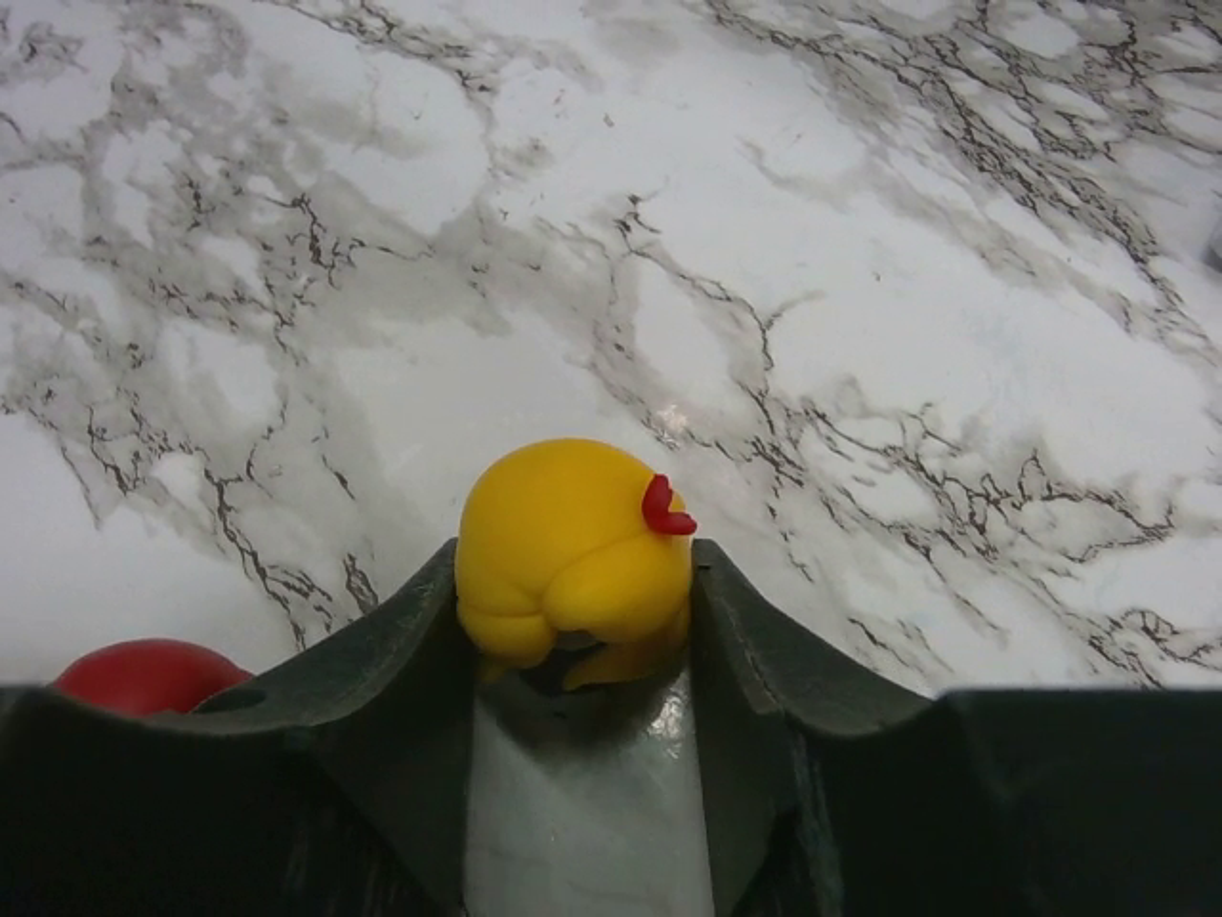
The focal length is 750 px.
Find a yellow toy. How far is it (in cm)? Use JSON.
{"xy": [575, 535], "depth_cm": 10.7}
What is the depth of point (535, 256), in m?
0.194
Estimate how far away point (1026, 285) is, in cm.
18.6
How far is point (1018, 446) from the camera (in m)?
0.165
